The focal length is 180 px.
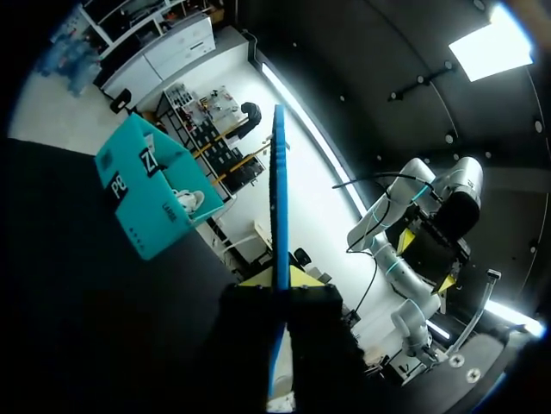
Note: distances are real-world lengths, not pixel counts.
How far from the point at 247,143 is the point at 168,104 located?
1.826m

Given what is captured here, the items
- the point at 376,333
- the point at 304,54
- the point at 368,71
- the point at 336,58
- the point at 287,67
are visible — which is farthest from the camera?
the point at 376,333

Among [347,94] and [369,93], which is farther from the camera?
[347,94]

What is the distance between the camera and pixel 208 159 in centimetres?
263.4

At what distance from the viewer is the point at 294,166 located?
10.646 feet

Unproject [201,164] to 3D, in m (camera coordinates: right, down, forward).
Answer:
(-1.377, -0.687, 2.971)

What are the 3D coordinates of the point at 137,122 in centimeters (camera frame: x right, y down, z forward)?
(-29.8, -16.8, 26.5)

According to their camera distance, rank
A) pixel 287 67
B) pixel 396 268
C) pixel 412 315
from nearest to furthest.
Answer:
1. pixel 412 315
2. pixel 396 268
3. pixel 287 67

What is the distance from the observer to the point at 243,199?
3.139 metres

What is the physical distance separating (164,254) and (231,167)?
248.2 centimetres

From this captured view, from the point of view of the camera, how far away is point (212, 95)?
2957 millimetres

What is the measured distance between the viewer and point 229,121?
2.847 m

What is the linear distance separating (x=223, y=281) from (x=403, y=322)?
64.3 centimetres

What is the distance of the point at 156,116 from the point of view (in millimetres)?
2673

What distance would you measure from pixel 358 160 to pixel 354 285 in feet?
8.889

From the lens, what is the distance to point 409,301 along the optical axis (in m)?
0.437

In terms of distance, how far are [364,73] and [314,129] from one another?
1343 millimetres

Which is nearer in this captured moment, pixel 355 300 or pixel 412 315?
pixel 412 315

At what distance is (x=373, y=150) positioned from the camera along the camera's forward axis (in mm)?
3102

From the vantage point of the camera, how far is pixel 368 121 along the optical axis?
2719 millimetres

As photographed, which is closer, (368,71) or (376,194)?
(368,71)

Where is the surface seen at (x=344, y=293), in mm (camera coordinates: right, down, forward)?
(1475, 2044, 3550)

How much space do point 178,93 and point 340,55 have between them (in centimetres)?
299.4
